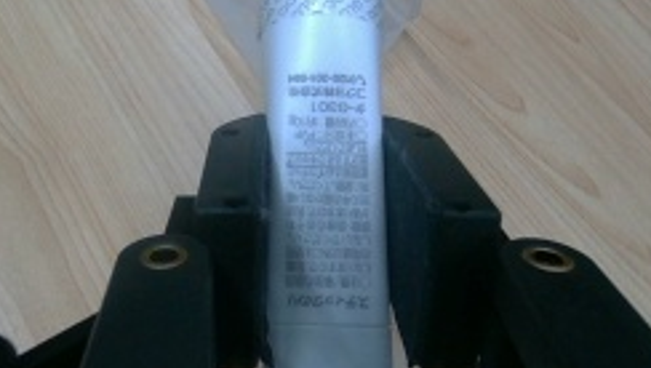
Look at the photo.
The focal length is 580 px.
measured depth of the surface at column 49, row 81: 22.5 centimeters
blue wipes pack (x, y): Not in view
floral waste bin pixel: Not in the image
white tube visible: Yes
